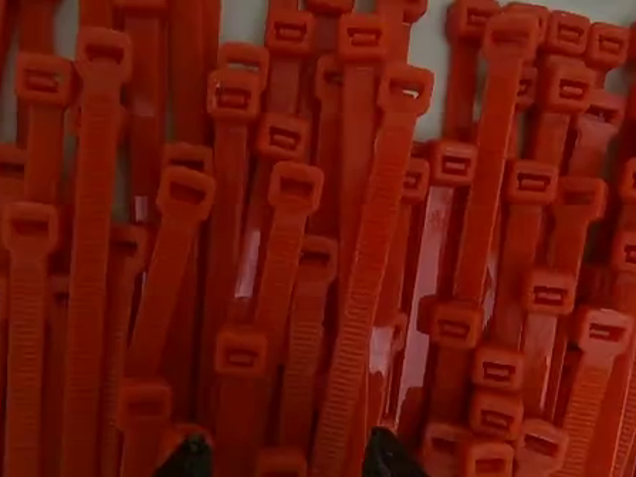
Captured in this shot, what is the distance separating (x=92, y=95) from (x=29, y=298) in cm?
3.6

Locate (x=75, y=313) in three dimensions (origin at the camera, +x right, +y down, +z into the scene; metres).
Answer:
(-0.042, 0.013, 0.093)

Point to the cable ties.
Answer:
[288, 198]

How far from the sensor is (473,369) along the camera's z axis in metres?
0.107

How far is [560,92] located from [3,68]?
0.104 metres

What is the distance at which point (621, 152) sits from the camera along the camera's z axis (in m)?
0.117

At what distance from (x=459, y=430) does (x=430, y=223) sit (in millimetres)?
40

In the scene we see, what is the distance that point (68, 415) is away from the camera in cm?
9.4

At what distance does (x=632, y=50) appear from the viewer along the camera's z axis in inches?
4.67

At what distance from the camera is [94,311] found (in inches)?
3.68

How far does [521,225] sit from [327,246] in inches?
1.53

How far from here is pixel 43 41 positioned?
99mm

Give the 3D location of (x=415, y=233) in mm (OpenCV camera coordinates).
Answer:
(19, -1, 110)

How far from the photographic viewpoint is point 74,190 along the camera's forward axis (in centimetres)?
9.6

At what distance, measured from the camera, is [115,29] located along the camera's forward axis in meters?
0.097
